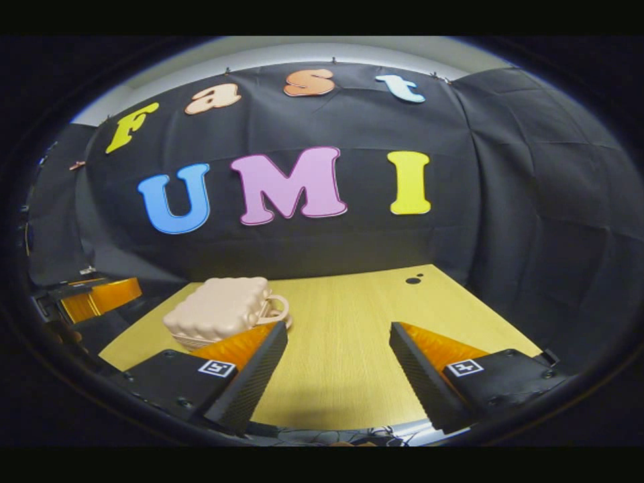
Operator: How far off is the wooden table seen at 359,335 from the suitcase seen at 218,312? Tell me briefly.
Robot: That's roughly 0.338 m.
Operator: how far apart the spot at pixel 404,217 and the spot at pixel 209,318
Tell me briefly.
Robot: Looks like 0.706 m.
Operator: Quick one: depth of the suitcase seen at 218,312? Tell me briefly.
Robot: The camera is 0.385 m from the suitcase seen at 218,312.
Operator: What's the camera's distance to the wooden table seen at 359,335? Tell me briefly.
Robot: 0.433 m, roughly.
